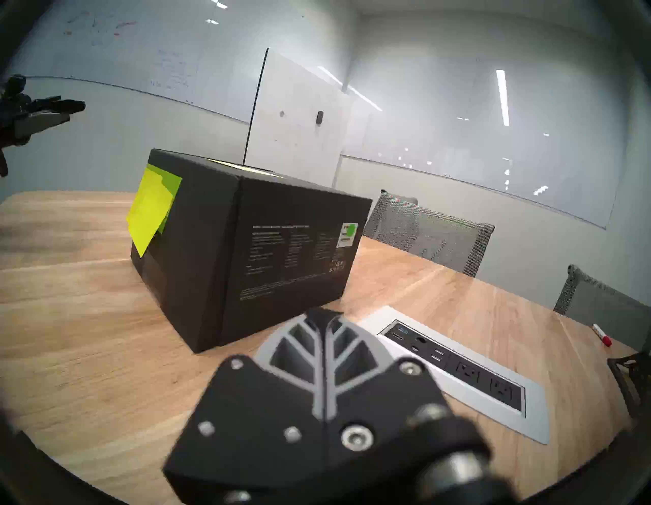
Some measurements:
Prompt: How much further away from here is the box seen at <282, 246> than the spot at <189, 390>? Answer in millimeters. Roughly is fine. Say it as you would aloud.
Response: sixty-six millimetres

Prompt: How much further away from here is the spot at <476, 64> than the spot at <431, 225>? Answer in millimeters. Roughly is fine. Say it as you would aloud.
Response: one thousand one hundred eighteen millimetres

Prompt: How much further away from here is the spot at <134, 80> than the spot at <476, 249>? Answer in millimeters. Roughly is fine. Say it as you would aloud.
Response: five hundred ninety-four millimetres

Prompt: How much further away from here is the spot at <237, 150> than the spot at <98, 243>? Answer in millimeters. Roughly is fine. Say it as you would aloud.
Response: one thousand eight hundred fifty-seven millimetres

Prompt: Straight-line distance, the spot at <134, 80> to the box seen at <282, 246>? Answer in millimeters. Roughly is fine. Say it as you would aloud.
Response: two thousand thirty-five millimetres

